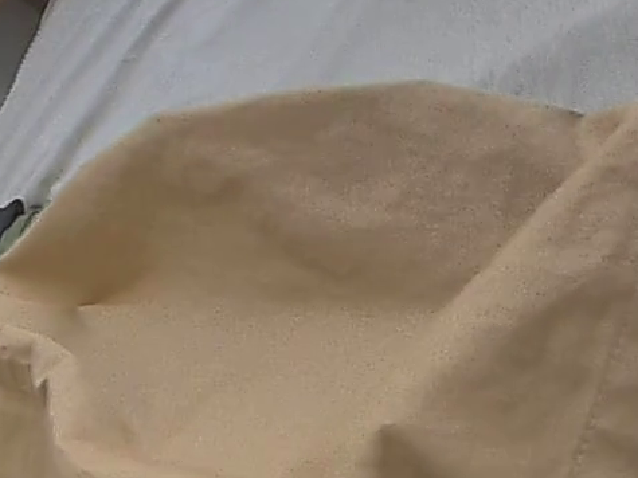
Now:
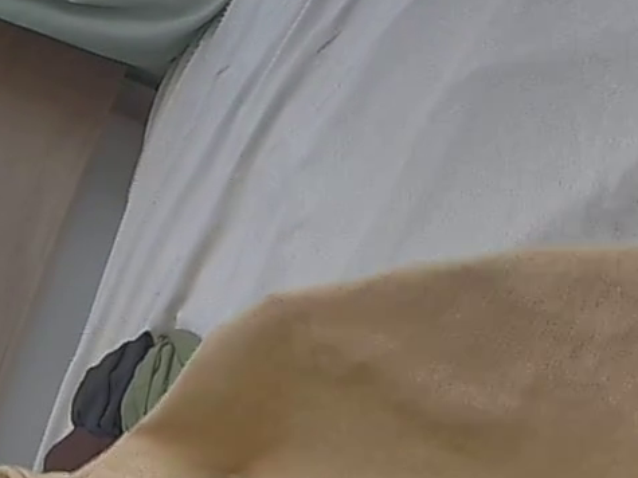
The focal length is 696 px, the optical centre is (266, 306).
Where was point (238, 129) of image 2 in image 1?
[140, 15]
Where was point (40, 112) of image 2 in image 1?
out of view
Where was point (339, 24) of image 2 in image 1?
out of view
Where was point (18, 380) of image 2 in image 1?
out of view
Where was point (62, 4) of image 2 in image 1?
out of view
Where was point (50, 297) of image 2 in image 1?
out of view
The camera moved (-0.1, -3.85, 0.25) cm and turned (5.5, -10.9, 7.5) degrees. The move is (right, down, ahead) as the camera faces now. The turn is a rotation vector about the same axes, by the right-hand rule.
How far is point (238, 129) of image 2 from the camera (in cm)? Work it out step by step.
In image 1: (140, 15)
Lens distortion: too large to triangulate
Depth by eye ≈ 76.1 cm
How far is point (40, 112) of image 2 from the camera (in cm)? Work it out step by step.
In image 1: out of view, so can't triangulate
Depth by eye ≈ 130.9 cm
